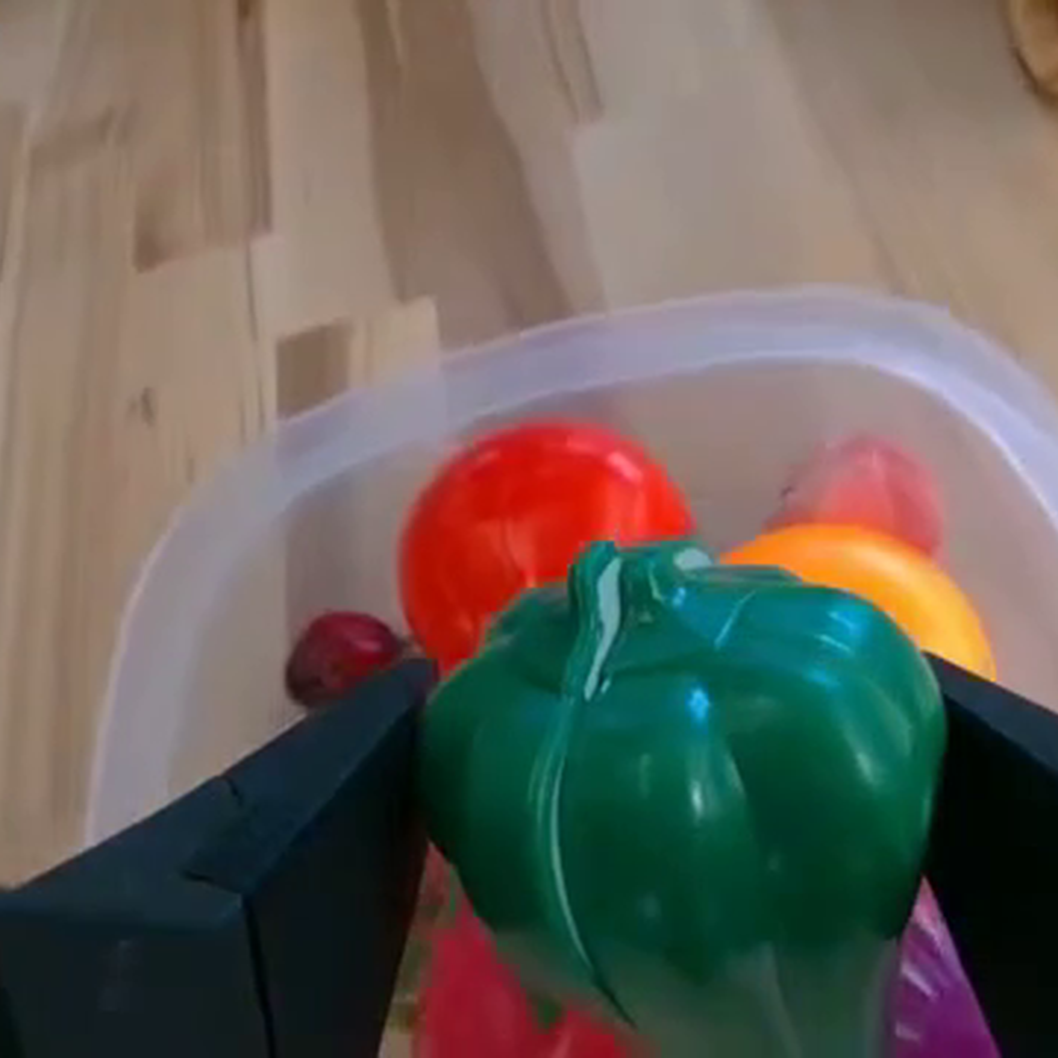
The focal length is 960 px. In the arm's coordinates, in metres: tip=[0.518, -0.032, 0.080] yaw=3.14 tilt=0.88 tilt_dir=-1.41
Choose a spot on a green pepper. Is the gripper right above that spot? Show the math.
Green pepper: at (677, 780)
Spot straight below the gripper: (677, 697)
Gap right in the picture ≈ 0.002 m
Gap up in the picture ≈ -0.017 m
Picture right, in the arm's axes = (cos(yaw), sin(yaw)) = (cos(3.14), sin(3.14)) = (-1.000, 0.002)
Picture up, in the arm's axes = (-sin(yaw), cos(yaw)) = (-0.002, -1.000)
Move = gap right * picture right + gap up * picture up = 0.002 * (-1.000, 0.002) + (-0.017) * (-0.002, -1.000) = (-0.002, 0.017) m
Goal = tip + move = (0.518, -0.032) + (-0.002, 0.017) = (0.516, -0.015) m
Distance to move = sqrt((-0.002)^2 + 0.017^2) = 0.017 m
Lined up (within 0.02 m)? 0.017 < 0.02, so yes
